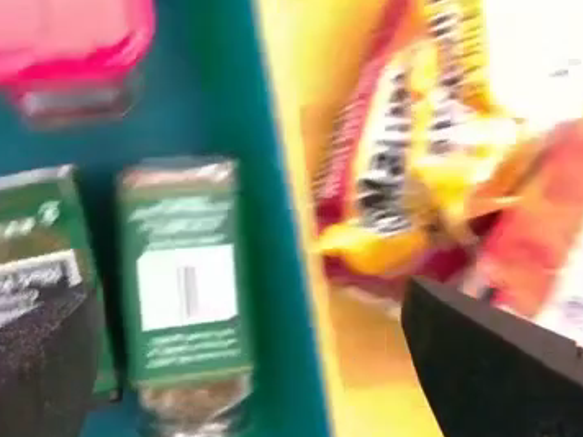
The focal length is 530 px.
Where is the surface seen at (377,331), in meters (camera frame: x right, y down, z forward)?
(0.036, 0.049, 0.240)

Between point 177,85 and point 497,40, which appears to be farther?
point 177,85

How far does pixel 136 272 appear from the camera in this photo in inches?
6.62

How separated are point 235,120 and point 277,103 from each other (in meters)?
0.034

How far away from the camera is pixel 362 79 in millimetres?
215

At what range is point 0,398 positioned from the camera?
60 mm

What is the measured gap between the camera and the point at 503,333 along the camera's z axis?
0.085 meters

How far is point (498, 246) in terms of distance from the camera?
175 millimetres

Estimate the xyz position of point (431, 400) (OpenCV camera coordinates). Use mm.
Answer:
(25, 33, 101)

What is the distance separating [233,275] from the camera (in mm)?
179

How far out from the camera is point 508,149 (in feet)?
0.582

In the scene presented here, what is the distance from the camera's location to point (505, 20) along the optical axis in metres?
0.180

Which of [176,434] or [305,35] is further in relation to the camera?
[305,35]

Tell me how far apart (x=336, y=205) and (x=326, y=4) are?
8.9 centimetres

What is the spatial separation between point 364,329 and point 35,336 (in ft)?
0.594

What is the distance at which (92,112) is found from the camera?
0.184m

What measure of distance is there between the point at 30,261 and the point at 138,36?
0.274ft

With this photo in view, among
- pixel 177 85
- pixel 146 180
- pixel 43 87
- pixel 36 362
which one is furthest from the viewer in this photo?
pixel 177 85

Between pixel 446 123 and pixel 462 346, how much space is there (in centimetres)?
10.4

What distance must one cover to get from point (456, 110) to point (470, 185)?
0.025 metres

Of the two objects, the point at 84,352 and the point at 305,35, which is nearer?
the point at 84,352

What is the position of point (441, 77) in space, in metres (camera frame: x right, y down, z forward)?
(0.047, -0.046, 0.180)

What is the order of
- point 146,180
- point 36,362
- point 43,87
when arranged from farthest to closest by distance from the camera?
point 146,180
point 43,87
point 36,362
